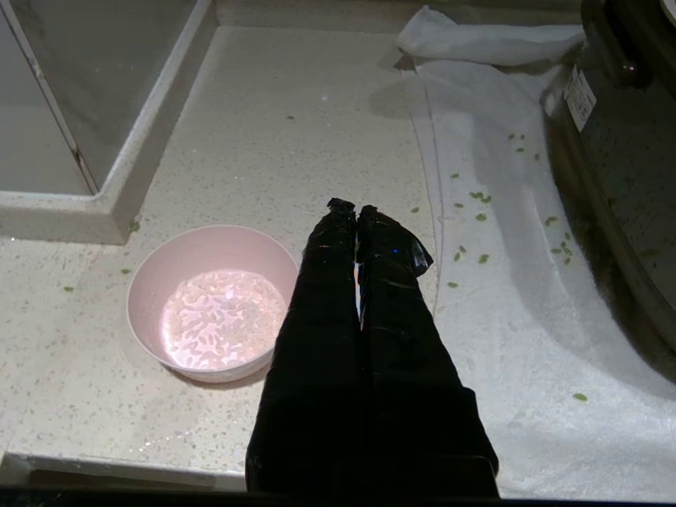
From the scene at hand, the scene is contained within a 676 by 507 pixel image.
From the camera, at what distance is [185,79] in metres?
0.528

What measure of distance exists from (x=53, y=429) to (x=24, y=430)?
0.060ft

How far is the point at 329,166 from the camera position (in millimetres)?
468

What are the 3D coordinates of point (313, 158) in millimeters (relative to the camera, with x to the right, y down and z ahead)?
(-24, -97, 475)

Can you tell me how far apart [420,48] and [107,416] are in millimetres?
511

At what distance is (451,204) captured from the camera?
43.6 cm

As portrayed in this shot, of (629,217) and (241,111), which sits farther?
(241,111)

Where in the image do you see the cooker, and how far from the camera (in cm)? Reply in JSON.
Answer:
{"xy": [651, 210], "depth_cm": 31.9}

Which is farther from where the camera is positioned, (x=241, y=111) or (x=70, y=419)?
(x=241, y=111)

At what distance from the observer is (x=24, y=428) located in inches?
11.35

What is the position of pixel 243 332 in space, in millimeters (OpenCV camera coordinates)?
(-69, 59, 339)

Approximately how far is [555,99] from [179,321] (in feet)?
1.548

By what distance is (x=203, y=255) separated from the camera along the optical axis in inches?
14.11

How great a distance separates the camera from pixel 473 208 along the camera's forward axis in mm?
433

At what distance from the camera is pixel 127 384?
313 mm

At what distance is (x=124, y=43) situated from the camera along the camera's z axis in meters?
0.398

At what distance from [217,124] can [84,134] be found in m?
0.182

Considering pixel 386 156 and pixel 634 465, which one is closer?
pixel 634 465
